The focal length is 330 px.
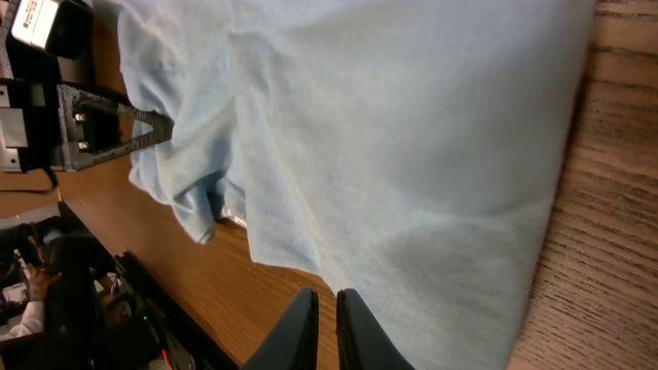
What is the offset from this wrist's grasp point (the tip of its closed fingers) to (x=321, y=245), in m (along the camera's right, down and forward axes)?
(-0.002, -0.004, 0.074)

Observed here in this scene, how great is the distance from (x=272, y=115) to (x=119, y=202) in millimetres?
414

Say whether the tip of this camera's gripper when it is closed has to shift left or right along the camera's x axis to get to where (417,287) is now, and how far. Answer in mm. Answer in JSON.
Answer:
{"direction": "right", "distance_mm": 39}

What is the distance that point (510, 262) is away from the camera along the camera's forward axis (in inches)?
4.92

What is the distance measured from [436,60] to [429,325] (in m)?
0.107

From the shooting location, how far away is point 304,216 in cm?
17.5

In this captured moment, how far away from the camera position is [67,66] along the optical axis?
0.379 m

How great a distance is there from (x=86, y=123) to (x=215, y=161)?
117mm

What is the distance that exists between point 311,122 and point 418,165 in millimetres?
55

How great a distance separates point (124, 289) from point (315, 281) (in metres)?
0.385

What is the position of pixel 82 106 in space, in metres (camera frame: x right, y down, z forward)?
(-0.184, -0.058, 0.250)

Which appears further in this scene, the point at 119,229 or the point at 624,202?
the point at 119,229

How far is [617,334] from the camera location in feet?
0.393

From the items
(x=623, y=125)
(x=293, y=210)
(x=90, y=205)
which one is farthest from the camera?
(x=90, y=205)

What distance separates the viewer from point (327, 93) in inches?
5.61

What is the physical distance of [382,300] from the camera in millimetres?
152

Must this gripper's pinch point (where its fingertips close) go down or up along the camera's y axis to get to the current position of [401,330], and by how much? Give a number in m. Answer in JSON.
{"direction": "down", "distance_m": 0.032}

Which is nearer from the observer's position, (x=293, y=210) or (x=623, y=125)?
(x=623, y=125)

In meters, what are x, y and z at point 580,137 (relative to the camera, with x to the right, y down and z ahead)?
(0.086, -0.016, 0.112)

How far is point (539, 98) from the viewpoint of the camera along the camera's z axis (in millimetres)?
104

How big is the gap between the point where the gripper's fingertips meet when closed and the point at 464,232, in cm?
6.1

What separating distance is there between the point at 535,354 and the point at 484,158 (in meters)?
0.093

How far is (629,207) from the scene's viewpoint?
108 mm

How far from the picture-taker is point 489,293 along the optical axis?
130 mm

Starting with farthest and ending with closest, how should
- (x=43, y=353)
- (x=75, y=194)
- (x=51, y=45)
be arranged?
(x=75, y=194) > (x=43, y=353) > (x=51, y=45)

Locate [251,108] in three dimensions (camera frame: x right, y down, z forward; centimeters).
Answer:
(-4.0, -4.1, 18.1)

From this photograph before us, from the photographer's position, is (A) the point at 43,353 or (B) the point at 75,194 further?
(B) the point at 75,194
